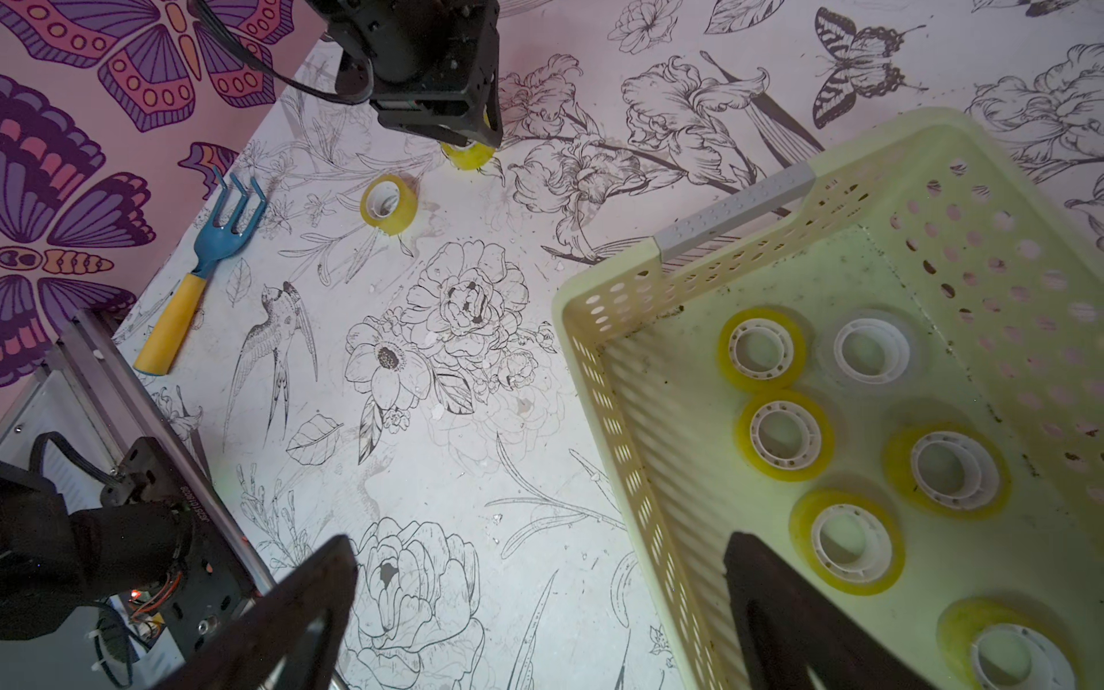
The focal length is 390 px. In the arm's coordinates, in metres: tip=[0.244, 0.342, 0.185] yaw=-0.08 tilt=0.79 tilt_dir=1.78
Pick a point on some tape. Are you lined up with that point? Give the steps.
Tape: at (868, 573)
Spot straight below the gripper: (616, 501)
Error right in the picture ≈ 0.133 m
Error up in the picture ≈ -0.029 m
Picture right, in the arm's axes = (cos(yaw), sin(yaw)) = (cos(-0.08), sin(-0.08)) = (0.997, -0.080)
Picture up, in the arm's axes = (-sin(yaw), cos(yaw)) = (0.080, 0.997)
Move = error right * picture right + error up * picture up = 0.133 * (0.997, -0.080) + (-0.029) * (0.080, 0.997) = (0.130, -0.040) m
New position = tip + move = (0.244, 0.342) + (0.130, -0.040) = (0.374, 0.302) m
Length of the move = sqrt(0.130^2 + (-0.040)^2) = 0.136 m
Lined up (within 0.02 m)? 0.136 >= 0.02, so no
